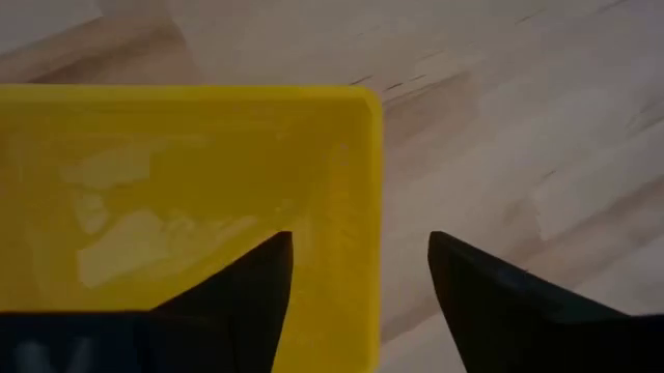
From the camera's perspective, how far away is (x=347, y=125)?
0.180 meters

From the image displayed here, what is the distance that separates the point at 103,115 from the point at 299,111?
0.090 metres

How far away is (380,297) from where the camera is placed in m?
0.211

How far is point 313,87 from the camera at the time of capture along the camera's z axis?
0.565 ft

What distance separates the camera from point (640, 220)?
26.0 centimetres

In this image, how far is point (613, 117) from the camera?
232mm

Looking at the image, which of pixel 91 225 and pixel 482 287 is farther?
pixel 91 225

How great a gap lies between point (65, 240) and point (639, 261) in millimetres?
393

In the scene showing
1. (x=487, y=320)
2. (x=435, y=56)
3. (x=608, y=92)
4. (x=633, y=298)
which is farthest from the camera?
(x=633, y=298)

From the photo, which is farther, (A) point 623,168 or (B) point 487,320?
(A) point 623,168

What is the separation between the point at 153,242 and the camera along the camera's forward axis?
0.170 meters

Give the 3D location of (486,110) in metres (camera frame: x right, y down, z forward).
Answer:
(0.093, -0.049, 0.205)

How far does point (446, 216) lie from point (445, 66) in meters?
0.090

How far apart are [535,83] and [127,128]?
0.767 ft

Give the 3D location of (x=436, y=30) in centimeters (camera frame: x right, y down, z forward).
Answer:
(5.7, -8.9, 18.6)

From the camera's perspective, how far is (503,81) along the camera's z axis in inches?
8.03

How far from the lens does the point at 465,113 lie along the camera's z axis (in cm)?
20.2

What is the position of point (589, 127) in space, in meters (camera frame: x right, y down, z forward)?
(0.176, -0.043, 0.229)

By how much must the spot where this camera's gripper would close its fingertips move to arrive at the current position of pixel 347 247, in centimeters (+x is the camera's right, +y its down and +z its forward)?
(-0.3, 1.4, 8.4)

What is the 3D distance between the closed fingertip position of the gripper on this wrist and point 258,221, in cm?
8.7

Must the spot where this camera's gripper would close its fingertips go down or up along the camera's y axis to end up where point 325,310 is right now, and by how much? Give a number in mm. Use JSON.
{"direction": "down", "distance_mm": 52}

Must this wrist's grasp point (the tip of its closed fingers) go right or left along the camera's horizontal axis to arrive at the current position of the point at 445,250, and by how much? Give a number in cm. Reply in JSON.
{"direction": "right", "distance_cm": 2.0}

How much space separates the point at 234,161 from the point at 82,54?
0.079m

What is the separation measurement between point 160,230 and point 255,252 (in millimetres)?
107

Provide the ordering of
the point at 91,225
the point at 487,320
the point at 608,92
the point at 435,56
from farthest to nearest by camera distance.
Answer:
1. the point at 608,92
2. the point at 435,56
3. the point at 91,225
4. the point at 487,320

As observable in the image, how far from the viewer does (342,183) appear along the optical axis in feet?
0.609

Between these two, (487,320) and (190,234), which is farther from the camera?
(190,234)
